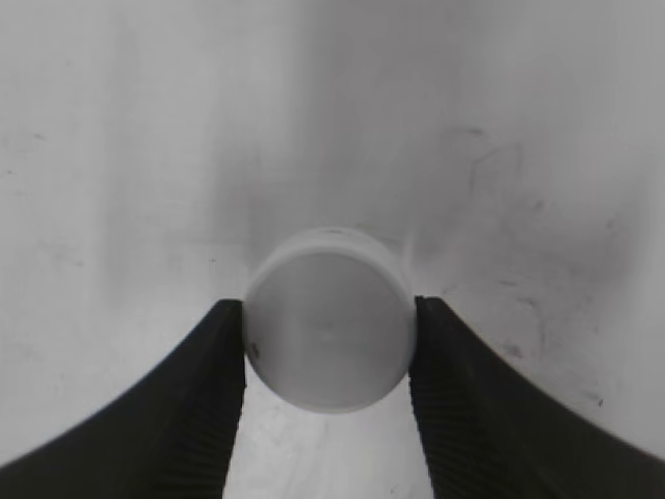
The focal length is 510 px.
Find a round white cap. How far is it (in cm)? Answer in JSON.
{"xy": [327, 333], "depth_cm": 11.3}
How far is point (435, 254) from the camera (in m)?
0.129
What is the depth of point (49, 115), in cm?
12.5
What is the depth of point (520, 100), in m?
0.120
